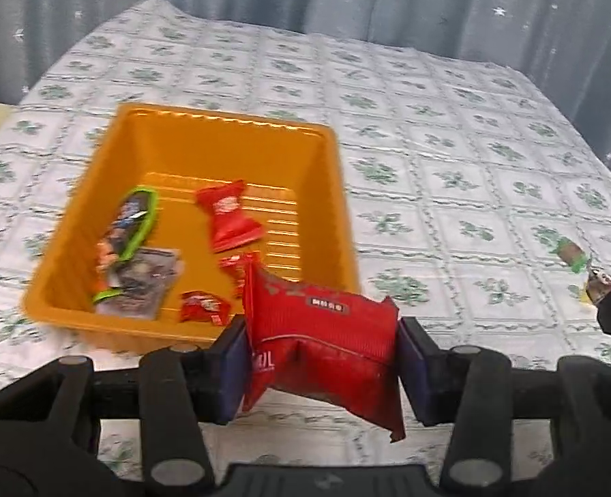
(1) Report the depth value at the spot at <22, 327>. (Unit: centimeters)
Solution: 33.9 centimeters
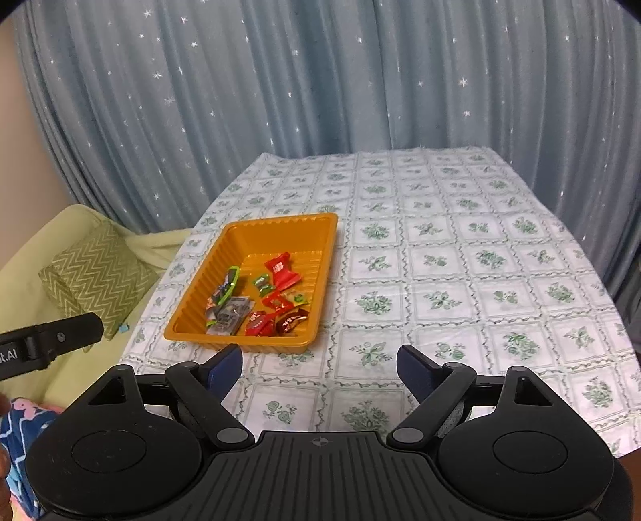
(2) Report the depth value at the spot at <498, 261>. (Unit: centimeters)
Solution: 44.0 centimeters
